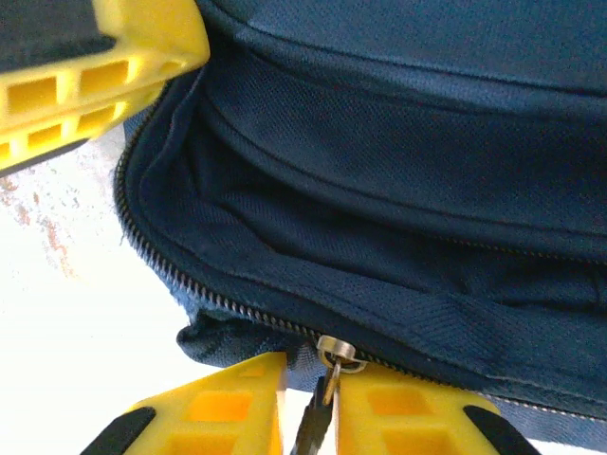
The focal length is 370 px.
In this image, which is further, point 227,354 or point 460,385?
point 227,354

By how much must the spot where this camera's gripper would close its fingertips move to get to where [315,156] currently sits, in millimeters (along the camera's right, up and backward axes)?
(2, 54, -1)

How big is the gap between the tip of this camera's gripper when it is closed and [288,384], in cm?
0.8

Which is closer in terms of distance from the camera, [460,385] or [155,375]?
[460,385]

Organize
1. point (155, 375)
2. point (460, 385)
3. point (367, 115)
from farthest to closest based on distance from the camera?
1. point (155, 375)
2. point (367, 115)
3. point (460, 385)

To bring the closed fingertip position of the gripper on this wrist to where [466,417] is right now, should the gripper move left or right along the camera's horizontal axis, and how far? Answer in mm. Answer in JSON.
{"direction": "right", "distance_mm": 25}

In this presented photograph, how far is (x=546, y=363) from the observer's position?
72 millimetres

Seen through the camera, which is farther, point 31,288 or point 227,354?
point 31,288

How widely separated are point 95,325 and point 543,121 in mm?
172

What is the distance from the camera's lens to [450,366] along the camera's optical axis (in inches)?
2.73

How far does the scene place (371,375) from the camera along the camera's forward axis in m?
0.075

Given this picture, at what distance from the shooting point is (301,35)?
0.283 ft

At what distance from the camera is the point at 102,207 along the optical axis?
152 mm

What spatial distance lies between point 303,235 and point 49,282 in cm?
12.9

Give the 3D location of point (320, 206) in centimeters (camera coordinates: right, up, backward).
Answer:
(0.4, 0.6, -9.8)

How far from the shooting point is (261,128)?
0.095 meters

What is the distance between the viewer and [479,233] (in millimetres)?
90

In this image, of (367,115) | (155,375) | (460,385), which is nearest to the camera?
(460,385)

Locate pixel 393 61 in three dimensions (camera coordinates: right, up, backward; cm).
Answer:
(2.0, 3.8, -8.4)

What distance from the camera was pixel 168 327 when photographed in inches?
5.86

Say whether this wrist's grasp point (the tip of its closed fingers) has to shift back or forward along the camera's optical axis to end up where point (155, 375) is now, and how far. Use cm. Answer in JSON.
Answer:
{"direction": "forward", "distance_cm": 5.7}

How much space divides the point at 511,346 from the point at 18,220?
0.619 ft

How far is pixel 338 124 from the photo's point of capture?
0.093m

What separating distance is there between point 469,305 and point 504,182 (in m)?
0.032

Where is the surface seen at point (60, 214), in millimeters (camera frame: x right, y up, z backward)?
(-104, 5, -156)

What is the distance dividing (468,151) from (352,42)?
0.123ft

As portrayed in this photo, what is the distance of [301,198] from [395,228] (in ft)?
0.085
